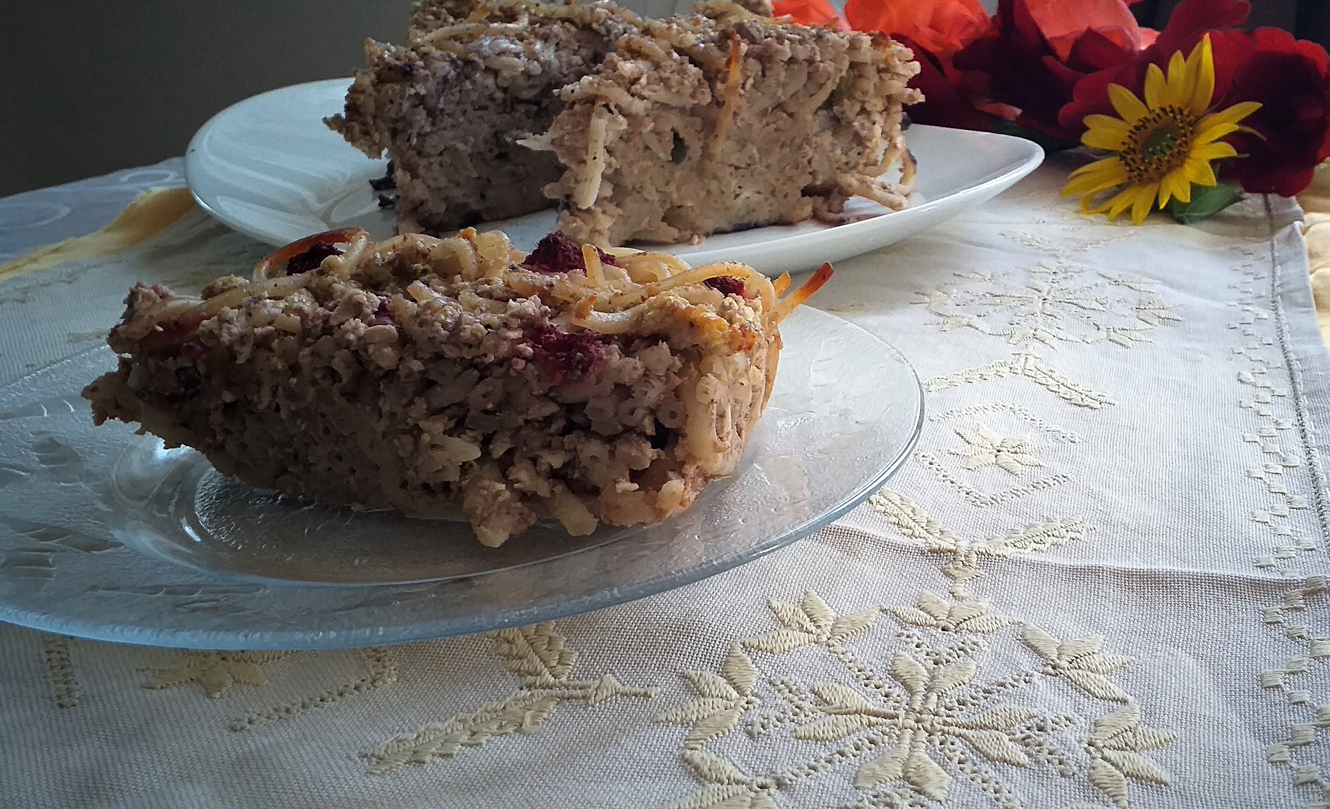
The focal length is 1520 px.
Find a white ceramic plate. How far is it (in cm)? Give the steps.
Pixel: (331, 185)
Edges: (185, 172), (1030, 172)
Size in the image = 1030 − 185 = 845 px
Actual size ≈ 26.5 cm
Depth = focal length × actual size ÷ size in the image = 1520 × 26.5 ÷ 845 = 47.7 cm
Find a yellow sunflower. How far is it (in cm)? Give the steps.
Pixel: (1157, 138)
Edges: (1086, 212), (1213, 83)
Size in the image = √((1213 − 1086)² + (212 − 83)²) = 181 px
Actual size ≈ 5.6 cm
Depth = focal length × actual size ÷ size in the image = 1520 × 5.6 ÷ 181 = 47.0 cm
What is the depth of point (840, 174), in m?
0.460
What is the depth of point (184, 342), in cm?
30.7
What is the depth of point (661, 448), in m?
0.295
